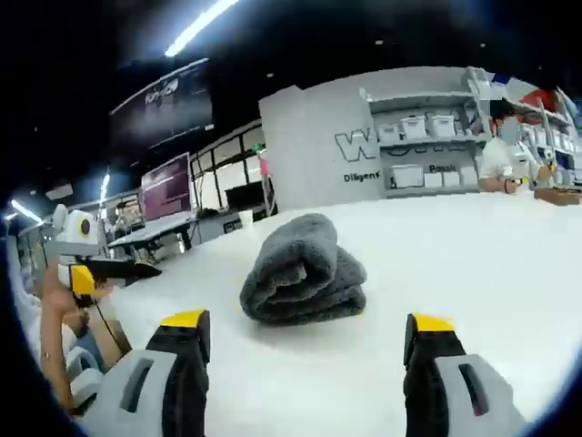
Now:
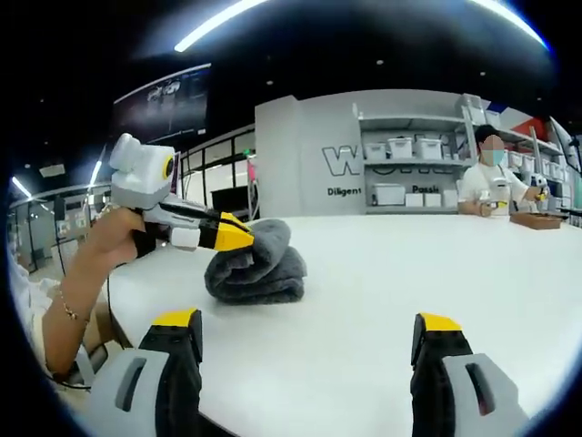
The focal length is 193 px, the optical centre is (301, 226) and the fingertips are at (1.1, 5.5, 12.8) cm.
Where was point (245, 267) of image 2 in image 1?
[295, 282]
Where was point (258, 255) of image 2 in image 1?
[314, 267]
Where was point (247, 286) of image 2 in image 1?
[298, 303]
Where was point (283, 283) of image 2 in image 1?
[342, 295]
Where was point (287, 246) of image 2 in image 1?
[337, 246]
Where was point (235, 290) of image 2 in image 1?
[282, 310]
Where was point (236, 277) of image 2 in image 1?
[283, 294]
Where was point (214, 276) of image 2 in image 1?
[253, 296]
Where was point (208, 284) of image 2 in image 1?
[246, 306]
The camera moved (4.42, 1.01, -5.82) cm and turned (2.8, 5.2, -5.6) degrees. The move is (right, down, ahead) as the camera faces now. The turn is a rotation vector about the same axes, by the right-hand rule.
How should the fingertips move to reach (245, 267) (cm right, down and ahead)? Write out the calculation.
Same point in image 1: (295, 282)
Lens distortion: too large to triangulate
Depth: about 24.0 cm
Right of the camera: about -7.3 cm
Down from the camera: about 5.3 cm
Offset = (right, down, depth) - fingertips = (-7.3, 5.3, 24.0) - (1.1, 5.5, 12.8) = (-8.4, -0.2, 11.2) cm
Between the fingers? no
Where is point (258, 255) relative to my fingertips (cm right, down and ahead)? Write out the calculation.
Same point in image 1: (314, 267)
Lens distortion: small
With the camera's turn undone = (314, 267) rotated by (-2.8, -5.2, 5.6) degrees = (292, 277)
Shift in x = 292 - 258 = 34 px
Pixels from centre = 292 - 301 = -9 px
Depth = (focal length * move right - pixels from centre * move ahead) / shift = (193 * 4.42 - (-9) * (-5.82)) / 34 = (853.06 - 52.38) / 34 = 800.68 / 34 = 23.5 cm
Right of the camera: about -5.3 cm
Down from the camera: about 3.7 cm
Offset = (right, down, depth) - fingertips = (-5.3, 3.7, 23.5) - (1.1, 5.5, 12.8) = (-6.4, -1.8, 10.7) cm
Between the fingers? no
